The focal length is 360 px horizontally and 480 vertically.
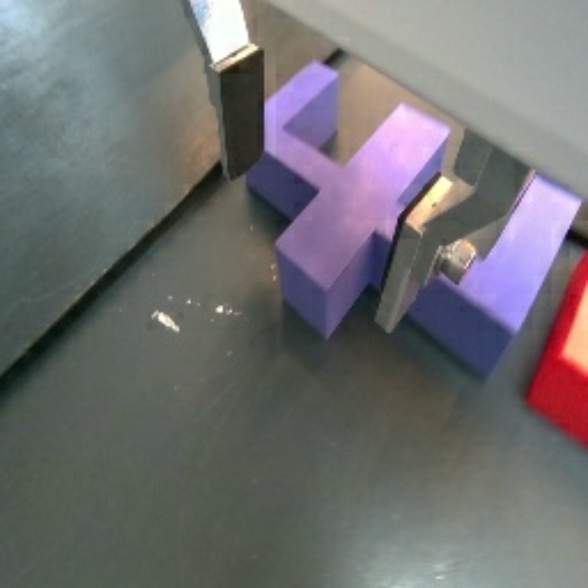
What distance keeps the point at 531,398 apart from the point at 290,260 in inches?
4.25

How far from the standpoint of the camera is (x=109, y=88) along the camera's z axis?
19.3cm

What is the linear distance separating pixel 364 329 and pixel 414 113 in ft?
0.309

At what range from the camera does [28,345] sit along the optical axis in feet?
0.563

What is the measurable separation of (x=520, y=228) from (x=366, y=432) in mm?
93

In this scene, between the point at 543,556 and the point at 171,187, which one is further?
the point at 171,187

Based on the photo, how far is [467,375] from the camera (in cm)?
15.6

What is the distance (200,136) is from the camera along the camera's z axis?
21.8 cm

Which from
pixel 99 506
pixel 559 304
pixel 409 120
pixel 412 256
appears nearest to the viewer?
pixel 412 256

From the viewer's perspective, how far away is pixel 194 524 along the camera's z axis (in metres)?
0.138

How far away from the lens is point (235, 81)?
13.7cm

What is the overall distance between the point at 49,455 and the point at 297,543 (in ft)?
0.363

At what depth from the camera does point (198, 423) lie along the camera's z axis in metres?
0.156

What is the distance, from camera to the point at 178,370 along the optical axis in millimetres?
169

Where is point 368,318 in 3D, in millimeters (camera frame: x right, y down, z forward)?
(39, 8, 173)

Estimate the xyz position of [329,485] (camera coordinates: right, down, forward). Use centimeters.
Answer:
(1.7, 5.6, 14.0)

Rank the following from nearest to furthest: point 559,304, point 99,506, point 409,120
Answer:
point 99,506, point 559,304, point 409,120

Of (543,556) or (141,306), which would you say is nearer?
(543,556)

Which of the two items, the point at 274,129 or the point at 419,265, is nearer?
the point at 419,265

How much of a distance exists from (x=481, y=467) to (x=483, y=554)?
0.024 m

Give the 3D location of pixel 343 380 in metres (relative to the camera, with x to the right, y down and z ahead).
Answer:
(0.025, 0.028, 0.160)

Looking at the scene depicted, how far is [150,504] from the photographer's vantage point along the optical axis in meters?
0.142

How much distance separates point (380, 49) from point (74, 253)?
0.172m
